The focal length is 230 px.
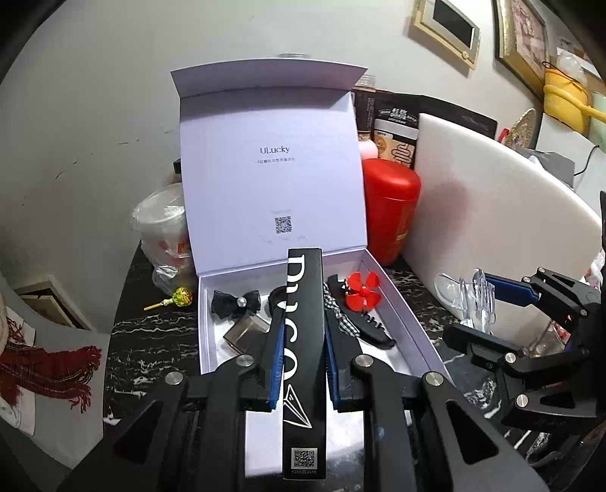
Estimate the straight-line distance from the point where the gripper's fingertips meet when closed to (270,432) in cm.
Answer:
15.2

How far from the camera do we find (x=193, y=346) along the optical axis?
249mm

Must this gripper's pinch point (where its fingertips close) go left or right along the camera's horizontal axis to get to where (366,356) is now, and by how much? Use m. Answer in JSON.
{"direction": "right", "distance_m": 0.025}

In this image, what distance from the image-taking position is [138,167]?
350 mm

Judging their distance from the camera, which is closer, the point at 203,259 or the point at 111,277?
the point at 203,259

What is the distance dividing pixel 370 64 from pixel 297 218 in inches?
14.67

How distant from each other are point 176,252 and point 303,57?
0.358 metres

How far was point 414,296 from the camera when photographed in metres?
0.322

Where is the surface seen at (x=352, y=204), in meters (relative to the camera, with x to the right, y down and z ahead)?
(0.064, -0.067, 0.290)

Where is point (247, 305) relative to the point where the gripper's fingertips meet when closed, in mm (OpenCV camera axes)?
(-65, 24, 134)

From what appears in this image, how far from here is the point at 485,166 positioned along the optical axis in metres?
0.191

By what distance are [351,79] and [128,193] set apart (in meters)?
0.459

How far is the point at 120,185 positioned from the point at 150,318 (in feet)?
0.976

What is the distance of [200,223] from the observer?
24.6 cm

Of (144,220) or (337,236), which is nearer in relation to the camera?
(144,220)

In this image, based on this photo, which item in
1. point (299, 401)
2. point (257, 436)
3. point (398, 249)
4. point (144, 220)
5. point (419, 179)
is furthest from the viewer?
point (398, 249)

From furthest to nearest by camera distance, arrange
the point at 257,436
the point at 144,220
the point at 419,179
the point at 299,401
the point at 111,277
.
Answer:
the point at 111,277, the point at 419,179, the point at 144,220, the point at 257,436, the point at 299,401

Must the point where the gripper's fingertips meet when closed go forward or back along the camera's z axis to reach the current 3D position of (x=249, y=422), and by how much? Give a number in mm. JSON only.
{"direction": "forward", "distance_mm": 56}

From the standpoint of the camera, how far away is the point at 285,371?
0.090 meters

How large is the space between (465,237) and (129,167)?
0.584m

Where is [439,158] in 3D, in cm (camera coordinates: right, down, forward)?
(18.2, -12.9, 25.1)

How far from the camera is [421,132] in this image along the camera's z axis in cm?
26.2

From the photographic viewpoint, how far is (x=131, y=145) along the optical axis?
0.319 meters

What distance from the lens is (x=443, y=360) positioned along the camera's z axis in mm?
241

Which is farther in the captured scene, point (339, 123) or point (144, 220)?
point (339, 123)

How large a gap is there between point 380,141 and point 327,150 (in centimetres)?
15.5

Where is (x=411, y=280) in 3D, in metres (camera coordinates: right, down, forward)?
(0.177, 0.040, 0.347)
